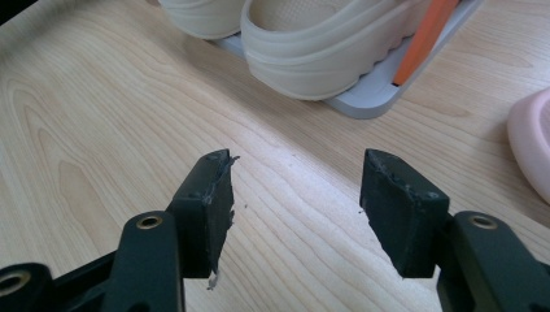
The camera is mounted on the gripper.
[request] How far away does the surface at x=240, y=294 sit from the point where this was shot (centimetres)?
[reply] Around 16.2 cm.
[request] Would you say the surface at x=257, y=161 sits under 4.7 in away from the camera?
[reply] no
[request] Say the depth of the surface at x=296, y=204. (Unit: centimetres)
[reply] That's 18.1 cm.
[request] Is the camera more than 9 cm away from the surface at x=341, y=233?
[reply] yes
